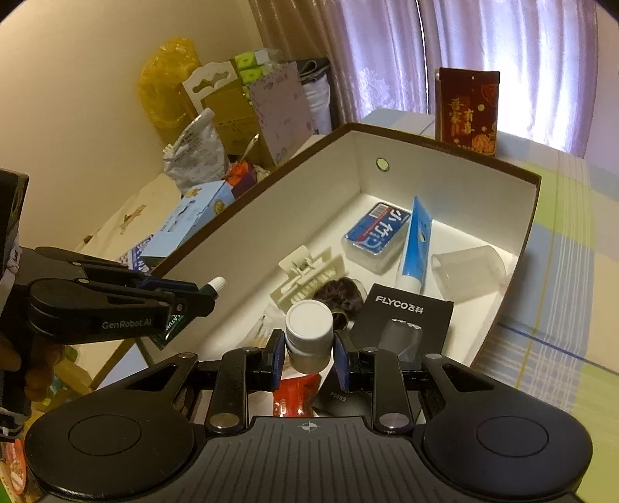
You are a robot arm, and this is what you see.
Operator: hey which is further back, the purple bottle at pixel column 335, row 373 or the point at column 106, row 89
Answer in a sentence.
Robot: I can't find the purple bottle in this picture.
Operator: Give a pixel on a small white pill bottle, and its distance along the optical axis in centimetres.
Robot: column 310, row 335, 11.6 cm
